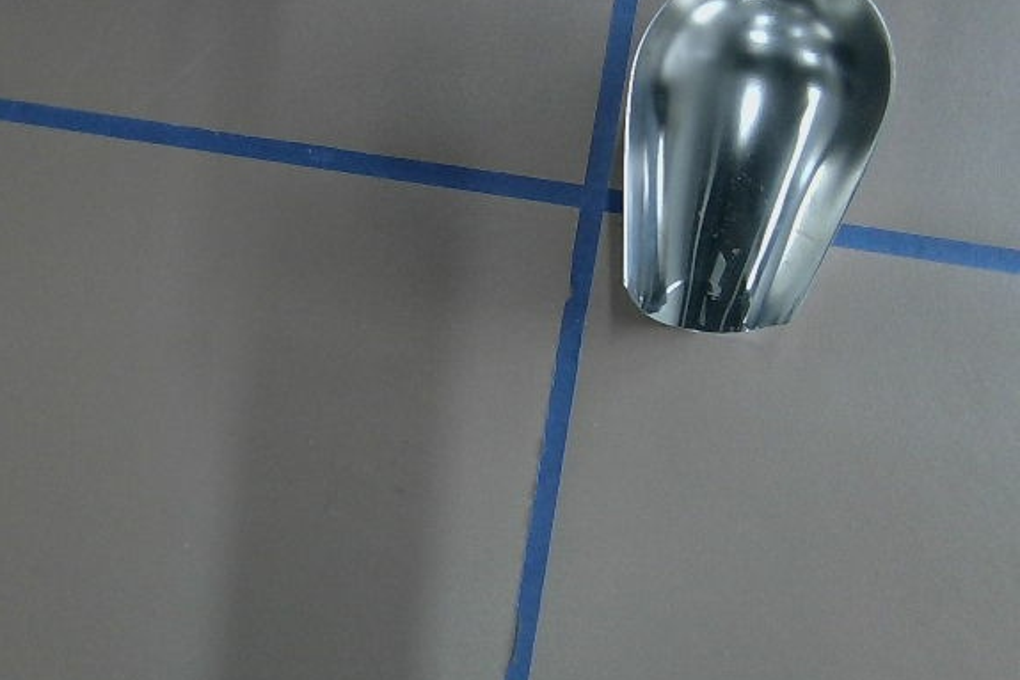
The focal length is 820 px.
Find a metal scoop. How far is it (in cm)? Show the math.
Position in the image: (754, 155)
Edge pixels: (629, 80), (888, 88)
Size in pixels = sqrt((888 - 629)**2 + (88 - 80)**2) = 259 px
Actual size ~ 9.6 cm
Distance = focal length * actual size / size in pixels = 820 * 9.6 / 259 = 30.4 cm
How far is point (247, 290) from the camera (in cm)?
36.5
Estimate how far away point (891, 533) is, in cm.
34.2
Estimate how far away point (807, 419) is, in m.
0.346
